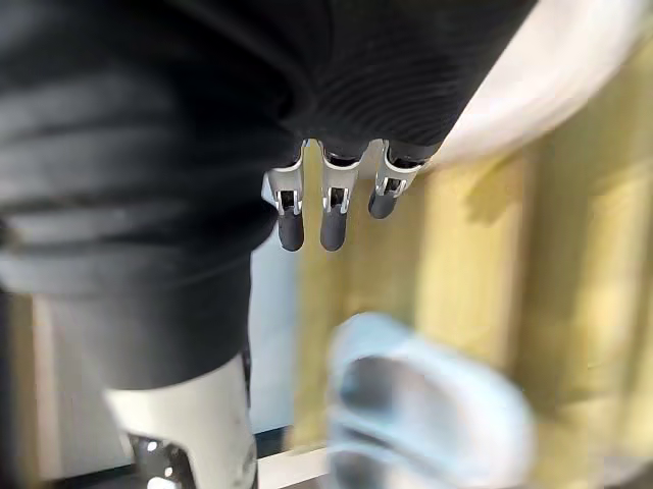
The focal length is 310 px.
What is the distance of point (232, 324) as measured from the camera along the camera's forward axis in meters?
0.061

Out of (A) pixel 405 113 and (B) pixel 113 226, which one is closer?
(B) pixel 113 226

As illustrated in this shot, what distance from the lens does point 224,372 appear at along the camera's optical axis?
0.062 m

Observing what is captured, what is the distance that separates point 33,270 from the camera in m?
0.046

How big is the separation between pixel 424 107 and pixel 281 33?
0.040 metres

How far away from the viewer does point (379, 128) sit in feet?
0.248

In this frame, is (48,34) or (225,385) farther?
(225,385)

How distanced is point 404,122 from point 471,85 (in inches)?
0.62

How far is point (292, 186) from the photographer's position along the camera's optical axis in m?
0.131

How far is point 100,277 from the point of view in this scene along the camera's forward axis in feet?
0.153

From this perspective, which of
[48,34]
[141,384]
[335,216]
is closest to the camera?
[48,34]

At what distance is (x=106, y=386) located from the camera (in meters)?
0.055

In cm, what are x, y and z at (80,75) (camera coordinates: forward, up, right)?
(3.6, 2.2, -2.8)

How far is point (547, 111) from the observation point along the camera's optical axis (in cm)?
19.3

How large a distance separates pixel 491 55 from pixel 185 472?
0.339 ft

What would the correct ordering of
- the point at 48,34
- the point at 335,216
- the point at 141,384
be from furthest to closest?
the point at 335,216 > the point at 141,384 > the point at 48,34

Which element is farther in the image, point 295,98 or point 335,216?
point 335,216

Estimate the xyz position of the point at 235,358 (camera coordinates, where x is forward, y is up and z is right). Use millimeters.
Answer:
(63, -21, -17)

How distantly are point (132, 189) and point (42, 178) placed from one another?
1.1 cm

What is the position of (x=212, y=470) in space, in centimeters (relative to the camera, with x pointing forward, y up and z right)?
(6.6, -4.6, -2.3)

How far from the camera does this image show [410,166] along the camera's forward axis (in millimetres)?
124

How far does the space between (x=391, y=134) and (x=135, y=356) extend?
0.075 metres
